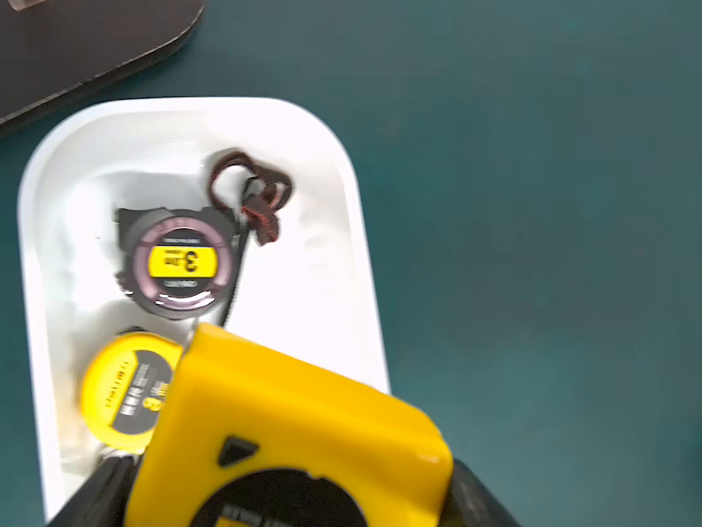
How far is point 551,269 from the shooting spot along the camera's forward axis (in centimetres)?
38.8

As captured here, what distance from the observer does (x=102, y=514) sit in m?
0.076

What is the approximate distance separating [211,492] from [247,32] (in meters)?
0.276

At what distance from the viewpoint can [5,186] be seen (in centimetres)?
20.4

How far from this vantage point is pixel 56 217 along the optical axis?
21.0cm

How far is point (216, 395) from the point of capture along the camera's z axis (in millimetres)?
73

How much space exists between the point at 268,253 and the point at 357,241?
71mm

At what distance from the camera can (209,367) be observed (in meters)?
0.074

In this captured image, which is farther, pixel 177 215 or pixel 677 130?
pixel 677 130

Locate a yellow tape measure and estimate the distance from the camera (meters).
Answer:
(285,494), 0.078 meters

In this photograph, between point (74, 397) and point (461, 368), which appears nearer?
point (74, 397)

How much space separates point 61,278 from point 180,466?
190mm

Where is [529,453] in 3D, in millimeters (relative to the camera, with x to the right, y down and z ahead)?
(133, 136, 363)

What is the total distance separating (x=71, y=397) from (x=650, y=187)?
51.2 cm

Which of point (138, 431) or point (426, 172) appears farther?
point (426, 172)

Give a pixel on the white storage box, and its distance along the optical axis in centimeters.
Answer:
[28, 243], 16.0 centimeters

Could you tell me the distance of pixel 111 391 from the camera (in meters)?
0.201

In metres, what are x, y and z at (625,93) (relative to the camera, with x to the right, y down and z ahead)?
(0.258, -0.154, 0.451)

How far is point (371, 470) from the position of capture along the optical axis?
0.268ft
